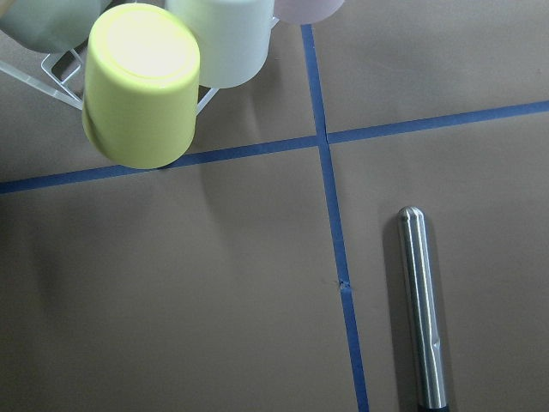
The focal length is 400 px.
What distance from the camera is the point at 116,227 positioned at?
0.359 meters

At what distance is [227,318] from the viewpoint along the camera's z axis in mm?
359

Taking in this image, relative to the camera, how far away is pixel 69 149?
35.9 cm

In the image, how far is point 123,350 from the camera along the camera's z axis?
35.9cm

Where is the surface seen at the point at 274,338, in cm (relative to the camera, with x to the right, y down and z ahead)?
(-0.1, 11.7, 35.9)

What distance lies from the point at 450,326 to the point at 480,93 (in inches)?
8.37

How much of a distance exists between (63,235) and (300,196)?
216 mm

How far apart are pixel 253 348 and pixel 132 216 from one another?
0.161 metres

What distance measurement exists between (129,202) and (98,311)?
101mm

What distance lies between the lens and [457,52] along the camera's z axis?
360 mm

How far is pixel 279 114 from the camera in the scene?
0.360 metres

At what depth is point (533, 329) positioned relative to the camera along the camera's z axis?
36.0 centimetres

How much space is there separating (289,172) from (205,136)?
0.269 feet

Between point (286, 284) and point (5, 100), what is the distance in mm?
303

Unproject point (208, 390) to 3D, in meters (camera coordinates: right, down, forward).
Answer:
(-0.060, 0.164, 0.359)

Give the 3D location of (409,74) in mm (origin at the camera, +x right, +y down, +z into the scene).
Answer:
(121, -121, 360)

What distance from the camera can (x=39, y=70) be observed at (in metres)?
0.358

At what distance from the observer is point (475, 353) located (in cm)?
35.9
